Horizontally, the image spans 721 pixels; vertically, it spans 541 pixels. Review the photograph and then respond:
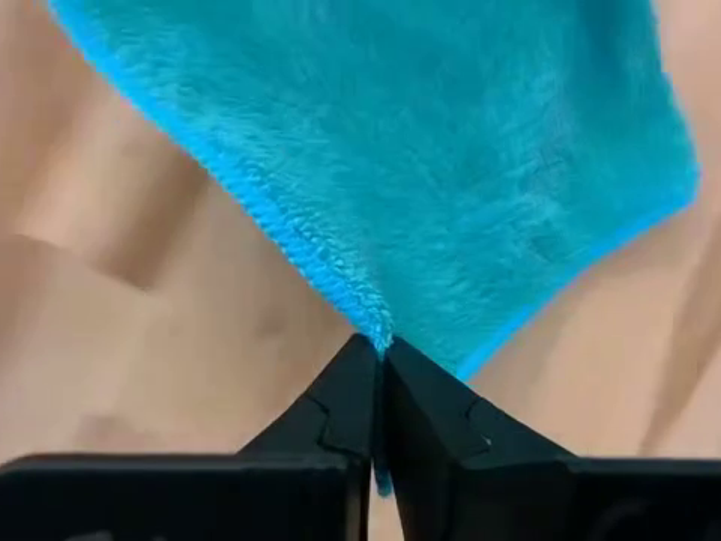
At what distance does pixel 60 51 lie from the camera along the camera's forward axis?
0.492 ft

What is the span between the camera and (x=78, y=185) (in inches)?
5.92

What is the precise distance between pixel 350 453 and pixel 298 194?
0.301ft

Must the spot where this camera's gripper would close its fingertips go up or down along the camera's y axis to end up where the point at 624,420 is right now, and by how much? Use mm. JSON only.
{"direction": "down", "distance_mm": 40}

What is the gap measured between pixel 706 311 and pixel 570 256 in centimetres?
7.6

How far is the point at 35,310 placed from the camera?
0.15 meters

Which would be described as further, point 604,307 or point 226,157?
point 604,307

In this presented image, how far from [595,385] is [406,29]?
15.2 cm

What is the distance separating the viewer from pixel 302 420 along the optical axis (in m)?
0.07

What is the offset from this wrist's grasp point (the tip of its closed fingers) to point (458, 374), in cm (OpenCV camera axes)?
(2.8, 1.6, 5.7)

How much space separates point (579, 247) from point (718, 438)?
10.8cm

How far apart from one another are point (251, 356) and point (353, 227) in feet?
0.19

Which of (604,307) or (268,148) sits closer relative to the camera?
(268,148)

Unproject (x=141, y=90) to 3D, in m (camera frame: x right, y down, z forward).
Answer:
(-0.060, -0.049, 0.131)

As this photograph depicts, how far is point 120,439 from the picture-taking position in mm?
151

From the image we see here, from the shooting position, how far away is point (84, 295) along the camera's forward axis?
0.492ft

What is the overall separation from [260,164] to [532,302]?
0.356 feet

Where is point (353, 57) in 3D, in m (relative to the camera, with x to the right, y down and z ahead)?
(-0.002, -0.069, 0.159)

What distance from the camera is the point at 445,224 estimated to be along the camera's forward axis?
16.6 cm

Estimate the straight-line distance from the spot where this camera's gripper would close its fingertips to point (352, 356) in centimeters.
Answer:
2.0

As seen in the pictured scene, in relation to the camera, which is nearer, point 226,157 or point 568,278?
point 226,157

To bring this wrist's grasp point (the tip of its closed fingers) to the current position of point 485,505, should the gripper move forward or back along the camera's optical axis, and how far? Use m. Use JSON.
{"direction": "back", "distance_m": 0.058}

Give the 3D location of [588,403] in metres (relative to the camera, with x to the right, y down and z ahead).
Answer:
(0.089, 0.052, 0.194)

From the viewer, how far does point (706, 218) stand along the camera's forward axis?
21.0cm

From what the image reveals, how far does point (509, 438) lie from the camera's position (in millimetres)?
64
